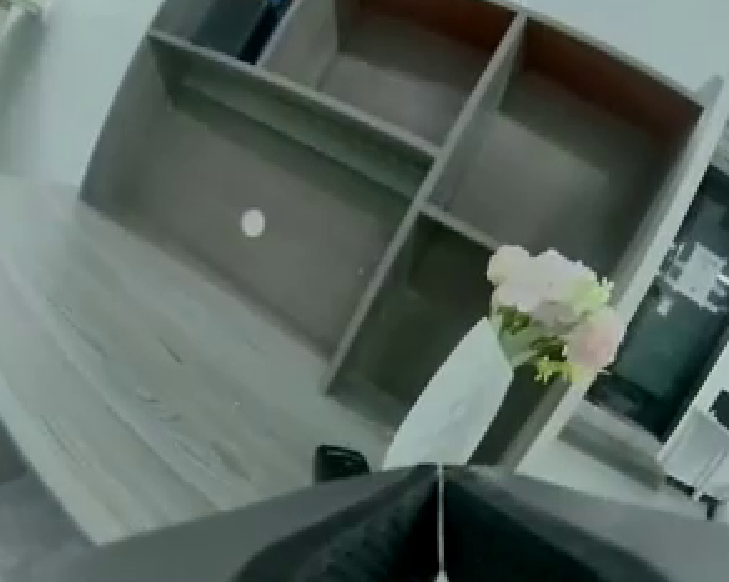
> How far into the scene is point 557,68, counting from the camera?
Around 42.0 centimeters.
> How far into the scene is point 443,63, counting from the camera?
Around 52.1 centimeters.
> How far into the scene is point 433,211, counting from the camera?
Around 41.8 centimeters.
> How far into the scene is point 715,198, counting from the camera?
Around 228.7 centimeters.
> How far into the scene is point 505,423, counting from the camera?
Around 48.0 centimeters.
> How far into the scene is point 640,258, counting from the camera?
Around 33.6 centimeters.
